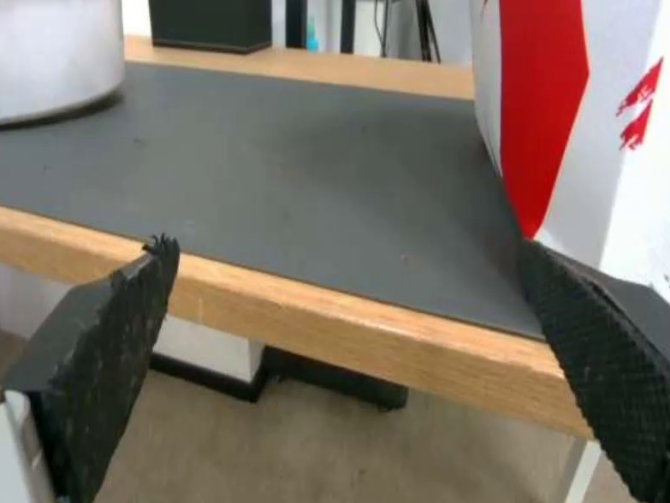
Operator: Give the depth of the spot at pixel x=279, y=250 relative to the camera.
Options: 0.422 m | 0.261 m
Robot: 0.261 m
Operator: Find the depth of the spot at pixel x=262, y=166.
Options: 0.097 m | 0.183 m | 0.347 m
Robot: 0.347 m
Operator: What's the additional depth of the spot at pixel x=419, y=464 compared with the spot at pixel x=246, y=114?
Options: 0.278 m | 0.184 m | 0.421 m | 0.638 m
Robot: 0.638 m
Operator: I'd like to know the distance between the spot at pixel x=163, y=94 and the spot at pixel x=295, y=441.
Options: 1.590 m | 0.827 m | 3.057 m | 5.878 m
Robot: 0.827 m
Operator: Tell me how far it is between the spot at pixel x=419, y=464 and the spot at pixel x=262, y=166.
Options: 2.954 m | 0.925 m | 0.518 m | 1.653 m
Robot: 0.925 m
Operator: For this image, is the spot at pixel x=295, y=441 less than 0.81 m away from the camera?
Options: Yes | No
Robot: No
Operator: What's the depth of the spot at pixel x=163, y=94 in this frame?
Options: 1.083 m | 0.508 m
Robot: 0.508 m
